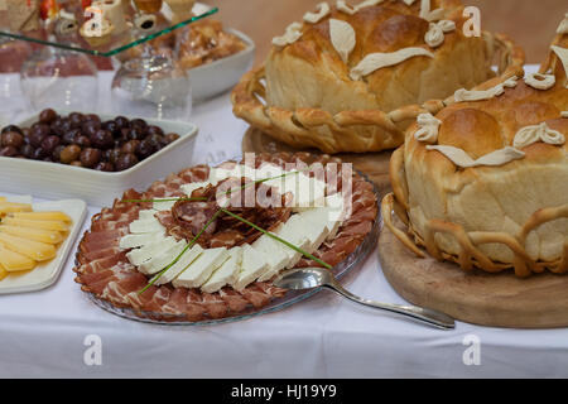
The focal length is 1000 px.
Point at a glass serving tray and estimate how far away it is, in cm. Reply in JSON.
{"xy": [274, 303], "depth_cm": 99.0}
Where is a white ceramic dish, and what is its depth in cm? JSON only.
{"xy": [222, 71], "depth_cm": 155.0}
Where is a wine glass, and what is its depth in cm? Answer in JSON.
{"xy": [152, 87], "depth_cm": 144.5}
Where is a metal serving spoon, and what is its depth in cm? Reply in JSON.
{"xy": [332, 284], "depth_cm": 99.5}
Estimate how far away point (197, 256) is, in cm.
102.7
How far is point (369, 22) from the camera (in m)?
1.265
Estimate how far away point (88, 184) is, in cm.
122.2
